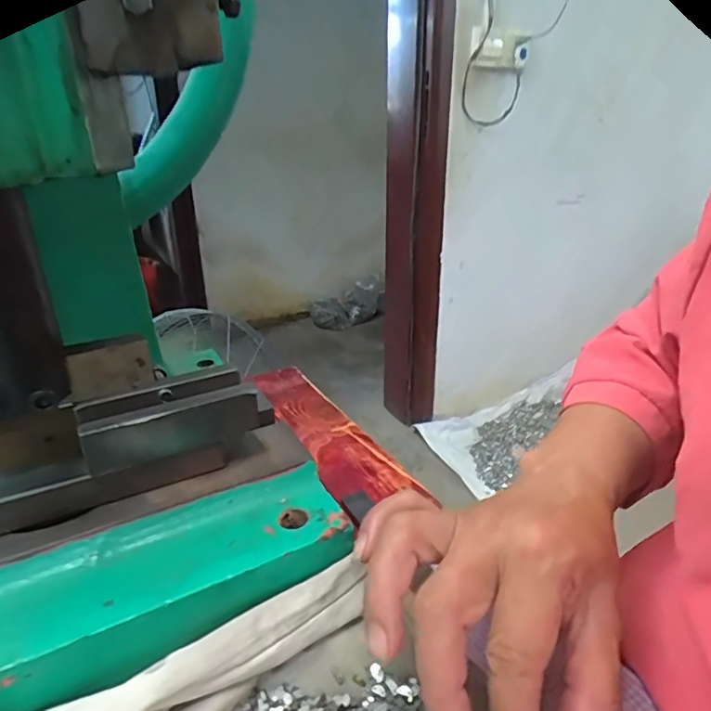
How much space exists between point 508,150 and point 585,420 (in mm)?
1435

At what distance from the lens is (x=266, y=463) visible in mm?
291

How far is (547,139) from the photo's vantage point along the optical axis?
5.318 feet

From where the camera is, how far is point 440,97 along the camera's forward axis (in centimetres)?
137.2

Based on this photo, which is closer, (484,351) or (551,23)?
(551,23)

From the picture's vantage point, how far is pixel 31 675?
0.658 feet

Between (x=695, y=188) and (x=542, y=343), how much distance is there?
811 mm

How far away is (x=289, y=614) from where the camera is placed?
23.2cm

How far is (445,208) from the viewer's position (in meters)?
1.507

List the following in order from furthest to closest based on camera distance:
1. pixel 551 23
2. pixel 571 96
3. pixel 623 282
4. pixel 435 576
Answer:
1. pixel 623 282
2. pixel 571 96
3. pixel 551 23
4. pixel 435 576

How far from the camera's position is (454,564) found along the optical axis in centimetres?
19.9

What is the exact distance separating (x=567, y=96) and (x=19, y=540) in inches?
69.20

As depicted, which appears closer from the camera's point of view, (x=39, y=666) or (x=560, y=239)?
(x=39, y=666)

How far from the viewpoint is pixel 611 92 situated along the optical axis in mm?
1636

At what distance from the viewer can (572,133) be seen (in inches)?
65.57

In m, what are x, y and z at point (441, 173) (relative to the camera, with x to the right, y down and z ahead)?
(0.240, -0.510, 1.458)

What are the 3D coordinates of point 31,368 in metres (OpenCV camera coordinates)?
(-0.150, 0.006, 0.242)

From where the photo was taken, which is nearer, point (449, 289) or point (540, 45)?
point (540, 45)

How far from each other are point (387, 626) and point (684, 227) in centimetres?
234.5

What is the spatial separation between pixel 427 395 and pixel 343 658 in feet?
5.304

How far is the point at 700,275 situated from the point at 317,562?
24.4cm

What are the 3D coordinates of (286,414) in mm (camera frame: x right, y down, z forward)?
(-63, 54, 476)

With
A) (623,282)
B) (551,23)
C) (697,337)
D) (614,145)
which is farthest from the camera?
(623,282)
